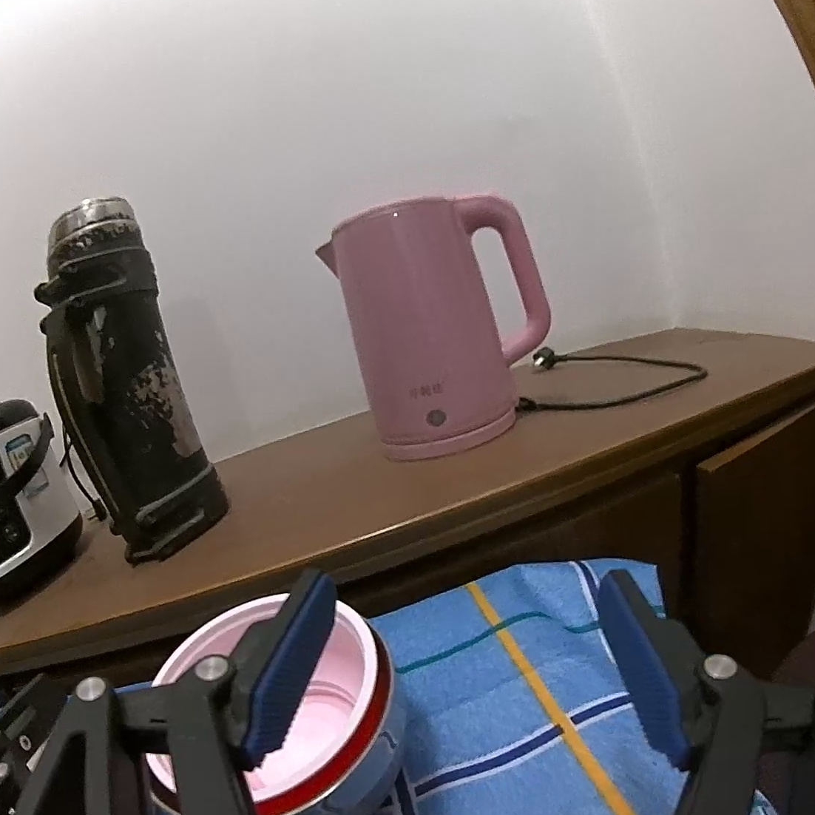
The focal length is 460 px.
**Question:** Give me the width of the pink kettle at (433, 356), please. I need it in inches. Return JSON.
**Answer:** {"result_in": 7.3}

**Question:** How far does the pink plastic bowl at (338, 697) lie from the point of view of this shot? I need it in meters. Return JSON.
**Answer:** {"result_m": 0.197}

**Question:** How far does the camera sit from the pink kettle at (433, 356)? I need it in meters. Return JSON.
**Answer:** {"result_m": 0.385}

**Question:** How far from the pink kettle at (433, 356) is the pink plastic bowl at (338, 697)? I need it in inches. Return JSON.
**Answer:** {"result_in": 11.1}

